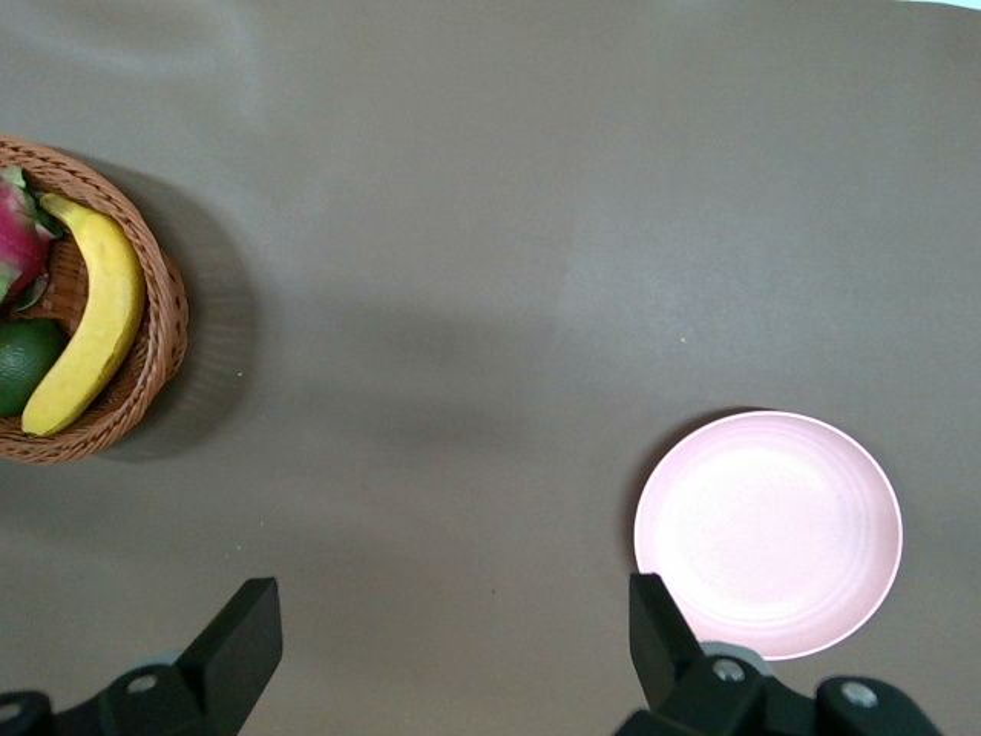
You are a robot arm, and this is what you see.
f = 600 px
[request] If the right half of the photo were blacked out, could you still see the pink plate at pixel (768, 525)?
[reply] no
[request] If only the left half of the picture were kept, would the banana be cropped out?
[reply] no
